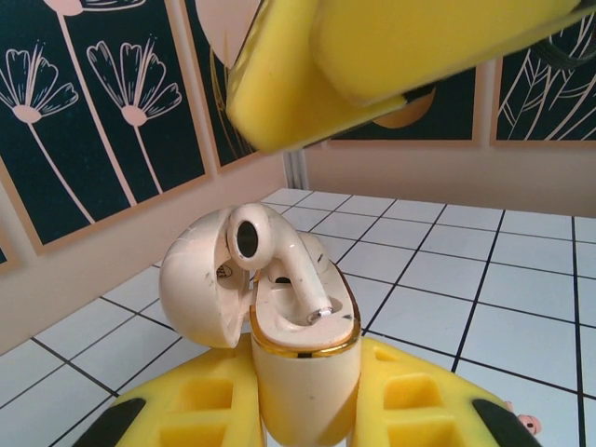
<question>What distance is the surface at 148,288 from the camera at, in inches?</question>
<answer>22.6 inches</answer>
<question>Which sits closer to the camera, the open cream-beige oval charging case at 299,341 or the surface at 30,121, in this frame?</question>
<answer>The open cream-beige oval charging case at 299,341</answer>
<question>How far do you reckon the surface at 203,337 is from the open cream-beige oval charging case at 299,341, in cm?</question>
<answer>1.8 centimeters</answer>
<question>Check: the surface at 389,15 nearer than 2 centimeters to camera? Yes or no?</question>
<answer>No</answer>
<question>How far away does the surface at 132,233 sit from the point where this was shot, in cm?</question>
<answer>60.4 centimeters</answer>
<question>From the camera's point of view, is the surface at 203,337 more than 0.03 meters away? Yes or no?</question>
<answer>Yes</answer>
